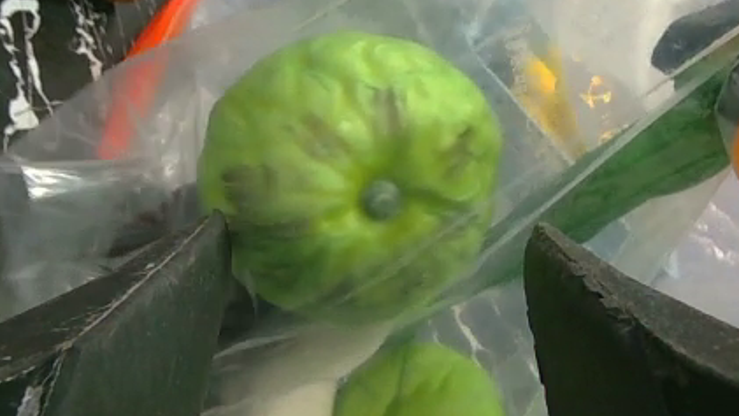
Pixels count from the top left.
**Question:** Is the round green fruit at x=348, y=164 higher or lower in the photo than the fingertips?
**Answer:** higher

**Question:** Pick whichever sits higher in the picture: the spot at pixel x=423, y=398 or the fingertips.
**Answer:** the fingertips

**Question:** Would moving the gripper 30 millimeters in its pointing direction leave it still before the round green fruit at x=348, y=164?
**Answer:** no

